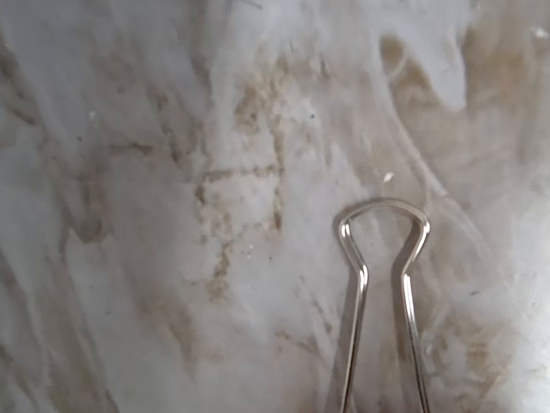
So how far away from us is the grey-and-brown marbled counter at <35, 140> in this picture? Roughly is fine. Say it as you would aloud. twelve centimetres
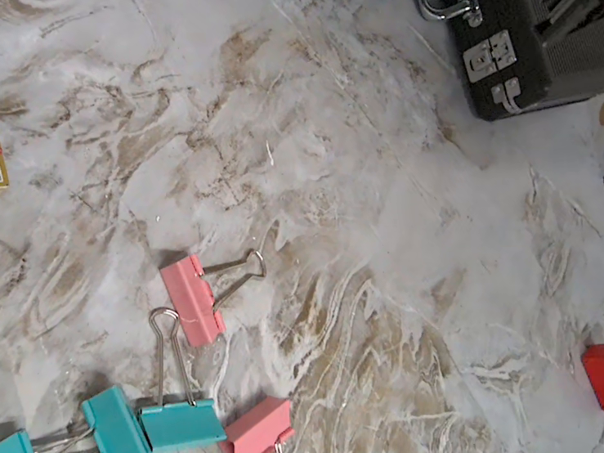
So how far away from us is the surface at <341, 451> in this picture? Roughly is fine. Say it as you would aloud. forty centimetres
